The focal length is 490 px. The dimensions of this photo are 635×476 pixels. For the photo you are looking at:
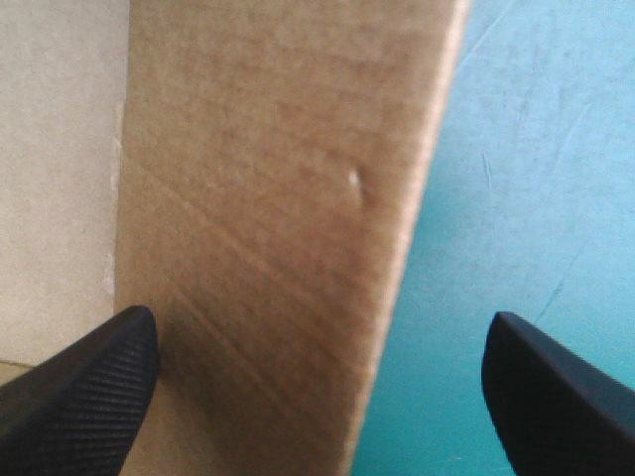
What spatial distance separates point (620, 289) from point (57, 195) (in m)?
0.203

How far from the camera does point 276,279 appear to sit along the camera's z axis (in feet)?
0.293

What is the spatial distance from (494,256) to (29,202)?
0.166 m

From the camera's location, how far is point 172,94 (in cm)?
12.7

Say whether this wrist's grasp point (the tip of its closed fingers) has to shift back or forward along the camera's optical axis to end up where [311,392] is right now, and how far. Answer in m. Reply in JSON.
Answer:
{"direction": "back", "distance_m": 0.039}

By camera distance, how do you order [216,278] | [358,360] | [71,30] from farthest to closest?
[71,30] → [216,278] → [358,360]

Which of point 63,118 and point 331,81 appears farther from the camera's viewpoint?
point 63,118

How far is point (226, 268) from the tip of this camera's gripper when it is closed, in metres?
0.034

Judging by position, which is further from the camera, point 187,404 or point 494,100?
point 494,100

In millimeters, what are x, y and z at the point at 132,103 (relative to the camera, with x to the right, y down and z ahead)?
(-58, -35, 156)

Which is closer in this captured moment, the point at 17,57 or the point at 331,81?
the point at 331,81

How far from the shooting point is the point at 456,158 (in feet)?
0.556

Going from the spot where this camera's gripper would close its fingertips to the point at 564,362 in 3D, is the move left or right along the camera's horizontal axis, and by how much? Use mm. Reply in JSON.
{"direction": "right", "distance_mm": 45}

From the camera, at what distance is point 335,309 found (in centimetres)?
7.7

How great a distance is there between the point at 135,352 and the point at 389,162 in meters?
0.073

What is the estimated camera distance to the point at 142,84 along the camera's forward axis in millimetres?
147

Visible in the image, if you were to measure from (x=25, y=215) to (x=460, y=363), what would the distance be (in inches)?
6.66

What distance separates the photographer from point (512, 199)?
172 millimetres

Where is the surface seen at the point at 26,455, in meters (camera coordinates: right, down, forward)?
(-0.041, 0.034, 0.070)

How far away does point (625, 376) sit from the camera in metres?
0.186

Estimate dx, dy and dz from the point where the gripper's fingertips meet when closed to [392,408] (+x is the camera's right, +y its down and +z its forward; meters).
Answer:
(0.029, 0.045, 0.074)

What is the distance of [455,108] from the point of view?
16.5cm

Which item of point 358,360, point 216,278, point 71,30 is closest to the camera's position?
point 358,360

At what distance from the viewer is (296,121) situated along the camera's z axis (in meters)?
0.083

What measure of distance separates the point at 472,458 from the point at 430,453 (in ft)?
0.056

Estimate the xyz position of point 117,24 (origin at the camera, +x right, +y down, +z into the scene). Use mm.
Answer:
(-63, -61, 158)
